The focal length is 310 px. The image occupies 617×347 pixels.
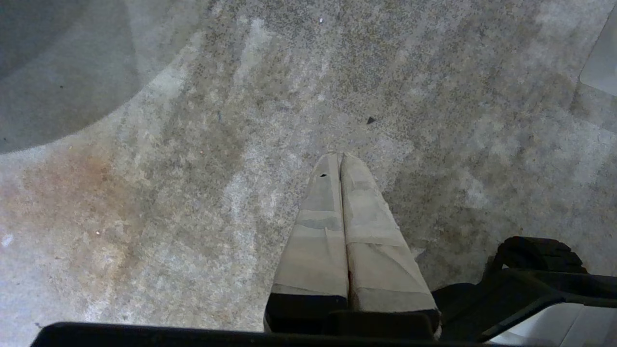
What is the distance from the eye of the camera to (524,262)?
46.1 cm

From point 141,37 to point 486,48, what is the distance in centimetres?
55.1

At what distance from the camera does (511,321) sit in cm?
29.5

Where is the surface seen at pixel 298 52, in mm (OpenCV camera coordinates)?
(-16, -201, 497)

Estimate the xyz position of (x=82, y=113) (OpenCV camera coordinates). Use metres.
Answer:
(-0.382, -0.110, 0.522)

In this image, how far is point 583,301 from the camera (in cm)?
28.6

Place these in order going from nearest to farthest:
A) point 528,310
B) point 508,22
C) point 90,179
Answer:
point 528,310 < point 508,22 < point 90,179

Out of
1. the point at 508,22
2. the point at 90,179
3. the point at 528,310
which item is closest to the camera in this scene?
the point at 528,310

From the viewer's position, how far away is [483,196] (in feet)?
1.701

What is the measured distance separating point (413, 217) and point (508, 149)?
7.50 inches

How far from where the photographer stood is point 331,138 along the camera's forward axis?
0.514 m

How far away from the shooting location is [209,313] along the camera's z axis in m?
0.564

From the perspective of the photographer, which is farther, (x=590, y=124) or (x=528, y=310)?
(x=590, y=124)

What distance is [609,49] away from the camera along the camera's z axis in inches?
18.94

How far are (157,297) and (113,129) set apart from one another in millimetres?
306

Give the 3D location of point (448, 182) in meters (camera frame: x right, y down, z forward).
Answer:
(0.233, 0.008, 0.517)

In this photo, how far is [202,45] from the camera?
50.0cm

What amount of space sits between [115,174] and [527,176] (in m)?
0.695

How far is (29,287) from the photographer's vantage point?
1.867 feet

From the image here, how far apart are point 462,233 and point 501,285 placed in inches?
7.81

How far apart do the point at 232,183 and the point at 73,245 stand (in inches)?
12.38

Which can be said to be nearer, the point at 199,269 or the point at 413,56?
the point at 413,56
